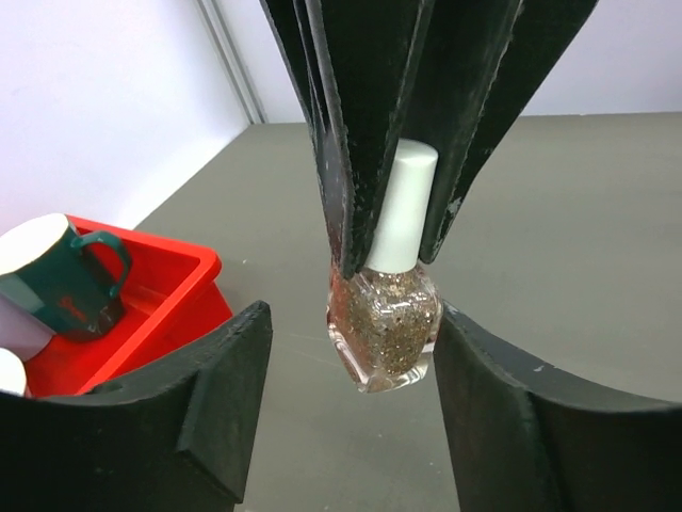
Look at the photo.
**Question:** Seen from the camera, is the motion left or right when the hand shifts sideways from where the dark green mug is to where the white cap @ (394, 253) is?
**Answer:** right

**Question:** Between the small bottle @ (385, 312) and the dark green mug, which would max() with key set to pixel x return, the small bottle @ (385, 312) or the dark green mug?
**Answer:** the small bottle

